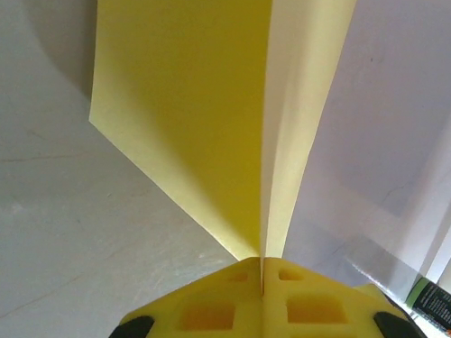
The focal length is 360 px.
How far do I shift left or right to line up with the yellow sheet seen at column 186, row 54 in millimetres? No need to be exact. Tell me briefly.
Something like 21 millimeters left.

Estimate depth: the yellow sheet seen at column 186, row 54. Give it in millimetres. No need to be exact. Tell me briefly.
Approximately 96 millimeters.

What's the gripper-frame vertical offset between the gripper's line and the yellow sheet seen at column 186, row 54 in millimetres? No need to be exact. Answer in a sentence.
Offset is 52 millimeters up.

